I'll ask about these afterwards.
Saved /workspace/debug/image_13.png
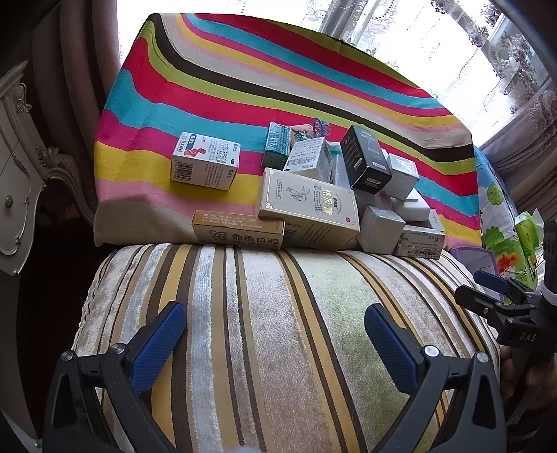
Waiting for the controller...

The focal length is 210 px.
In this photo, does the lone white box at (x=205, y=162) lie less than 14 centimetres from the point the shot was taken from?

nope

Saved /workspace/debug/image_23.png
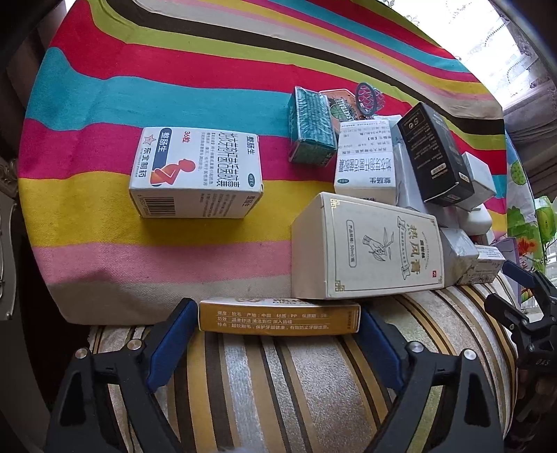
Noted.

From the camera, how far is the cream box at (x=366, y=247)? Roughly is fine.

around 10 centimetres

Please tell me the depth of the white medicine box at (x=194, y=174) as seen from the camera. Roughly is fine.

around 9 centimetres

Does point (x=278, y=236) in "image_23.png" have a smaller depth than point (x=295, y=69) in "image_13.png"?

yep

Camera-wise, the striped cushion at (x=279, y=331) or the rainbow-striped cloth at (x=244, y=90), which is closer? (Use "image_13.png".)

the striped cushion

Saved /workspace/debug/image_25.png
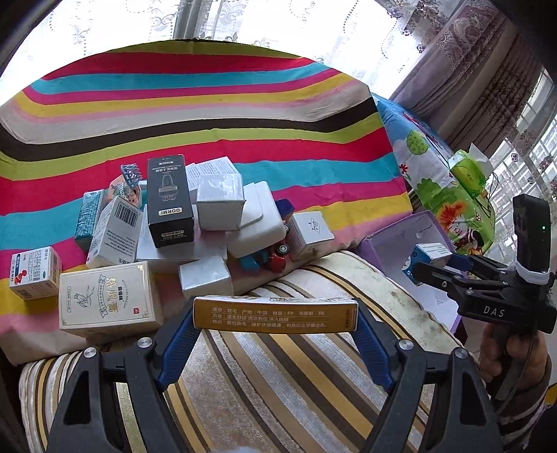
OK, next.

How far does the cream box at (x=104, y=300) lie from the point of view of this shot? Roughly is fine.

around 12 centimetres

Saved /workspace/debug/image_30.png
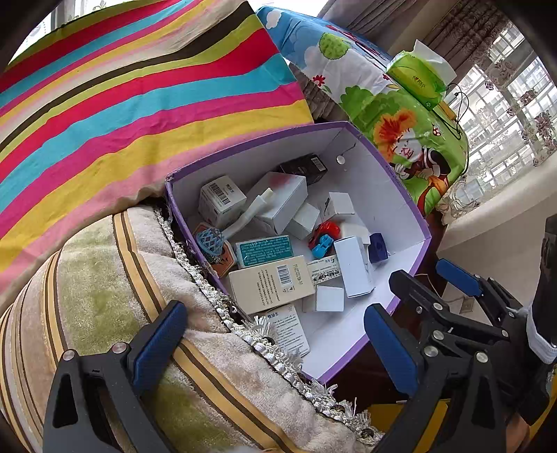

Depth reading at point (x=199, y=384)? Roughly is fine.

around 7 centimetres

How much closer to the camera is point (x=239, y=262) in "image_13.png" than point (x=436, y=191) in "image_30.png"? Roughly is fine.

16 centimetres

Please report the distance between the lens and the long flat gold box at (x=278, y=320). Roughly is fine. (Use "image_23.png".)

around 9 centimetres

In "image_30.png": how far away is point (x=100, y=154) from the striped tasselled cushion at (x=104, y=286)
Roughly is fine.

around 18 centimetres

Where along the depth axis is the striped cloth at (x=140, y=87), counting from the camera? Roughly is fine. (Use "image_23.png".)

around 12 centimetres

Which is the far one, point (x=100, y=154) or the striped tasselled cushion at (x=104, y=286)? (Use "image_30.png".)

point (x=100, y=154)

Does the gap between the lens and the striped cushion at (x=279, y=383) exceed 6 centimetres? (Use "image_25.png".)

yep

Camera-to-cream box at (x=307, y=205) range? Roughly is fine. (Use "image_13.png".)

around 19 centimetres

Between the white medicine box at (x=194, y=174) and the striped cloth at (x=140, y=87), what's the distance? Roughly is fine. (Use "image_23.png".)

around 13 centimetres

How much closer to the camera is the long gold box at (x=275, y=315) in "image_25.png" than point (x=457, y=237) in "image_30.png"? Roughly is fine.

97 centimetres

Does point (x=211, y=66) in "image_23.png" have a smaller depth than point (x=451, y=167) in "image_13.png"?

yep

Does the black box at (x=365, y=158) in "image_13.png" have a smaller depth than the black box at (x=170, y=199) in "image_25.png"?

nope

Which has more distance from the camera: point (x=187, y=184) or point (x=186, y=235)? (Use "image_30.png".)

point (x=187, y=184)

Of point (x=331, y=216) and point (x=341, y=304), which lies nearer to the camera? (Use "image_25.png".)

point (x=341, y=304)

